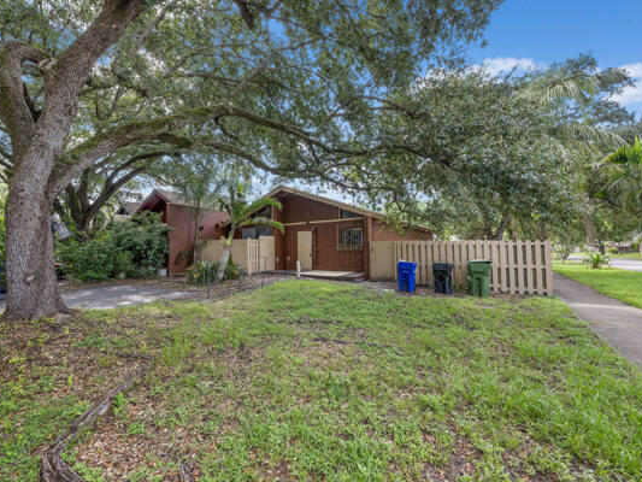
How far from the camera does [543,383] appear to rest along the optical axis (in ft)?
9.34

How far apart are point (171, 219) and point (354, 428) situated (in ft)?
46.6

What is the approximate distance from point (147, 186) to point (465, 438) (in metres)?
19.2

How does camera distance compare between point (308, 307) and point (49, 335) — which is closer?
point (49, 335)

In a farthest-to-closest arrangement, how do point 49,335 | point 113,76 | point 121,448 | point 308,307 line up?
point 113,76
point 308,307
point 49,335
point 121,448

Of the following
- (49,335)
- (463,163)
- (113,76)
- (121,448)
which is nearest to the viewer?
(121,448)

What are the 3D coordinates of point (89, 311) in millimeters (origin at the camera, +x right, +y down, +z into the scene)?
(-4602, 1404, 5662)

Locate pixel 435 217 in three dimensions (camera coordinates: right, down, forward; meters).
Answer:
(3.32, -0.68, 8.09)

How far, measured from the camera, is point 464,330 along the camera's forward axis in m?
4.51

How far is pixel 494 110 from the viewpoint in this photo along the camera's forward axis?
18.0 feet

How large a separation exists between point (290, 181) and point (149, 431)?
7.30 m

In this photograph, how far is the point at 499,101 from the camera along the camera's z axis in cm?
565

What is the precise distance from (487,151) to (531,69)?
8937 millimetres

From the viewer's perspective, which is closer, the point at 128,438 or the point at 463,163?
the point at 128,438

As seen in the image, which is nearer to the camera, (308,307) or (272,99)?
(308,307)

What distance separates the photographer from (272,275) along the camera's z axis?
13161 millimetres

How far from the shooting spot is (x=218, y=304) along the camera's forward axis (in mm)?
6773

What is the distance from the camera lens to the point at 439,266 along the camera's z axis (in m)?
8.29

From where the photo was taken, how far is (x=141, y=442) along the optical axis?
2.16m

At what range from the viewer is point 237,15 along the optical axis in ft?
22.8

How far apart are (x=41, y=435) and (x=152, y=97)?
7825 millimetres

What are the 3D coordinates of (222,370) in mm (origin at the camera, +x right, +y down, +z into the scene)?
(-1133, 1492, 3254)

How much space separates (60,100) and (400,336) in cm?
647
